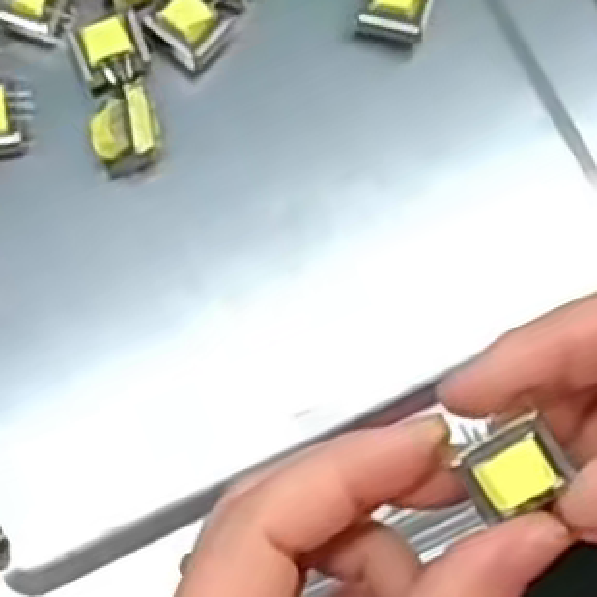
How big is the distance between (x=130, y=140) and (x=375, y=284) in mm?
79

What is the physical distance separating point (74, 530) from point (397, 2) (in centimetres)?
16.9

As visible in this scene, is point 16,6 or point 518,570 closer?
point 518,570

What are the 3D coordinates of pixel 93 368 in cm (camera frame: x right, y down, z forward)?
(-5.7, 1.9, 34.2)

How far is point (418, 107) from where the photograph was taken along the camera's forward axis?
0.361 metres

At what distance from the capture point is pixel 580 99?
36.6 cm

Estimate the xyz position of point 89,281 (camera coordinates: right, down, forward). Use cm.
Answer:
(-5.8, -0.5, 34.6)

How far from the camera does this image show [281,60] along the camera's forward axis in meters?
0.360

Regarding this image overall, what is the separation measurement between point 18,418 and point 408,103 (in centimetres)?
14.1

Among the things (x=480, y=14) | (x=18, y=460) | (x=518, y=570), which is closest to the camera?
(x=518, y=570)

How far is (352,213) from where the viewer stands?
0.353 metres

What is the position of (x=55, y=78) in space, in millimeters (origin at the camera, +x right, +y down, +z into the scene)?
(-70, -63, 357)

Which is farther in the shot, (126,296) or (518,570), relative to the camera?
(126,296)

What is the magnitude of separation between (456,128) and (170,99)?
8.2 cm

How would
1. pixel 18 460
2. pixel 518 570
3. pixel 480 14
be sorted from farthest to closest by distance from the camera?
pixel 480 14 → pixel 18 460 → pixel 518 570

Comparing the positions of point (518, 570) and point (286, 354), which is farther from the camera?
point (286, 354)

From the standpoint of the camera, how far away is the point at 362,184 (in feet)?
1.162

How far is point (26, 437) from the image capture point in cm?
33.4

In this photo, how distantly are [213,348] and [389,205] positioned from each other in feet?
0.208

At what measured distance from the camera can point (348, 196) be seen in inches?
13.91

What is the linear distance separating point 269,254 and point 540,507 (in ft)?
0.433

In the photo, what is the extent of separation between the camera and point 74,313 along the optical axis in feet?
1.129

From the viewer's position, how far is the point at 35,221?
13.69 inches
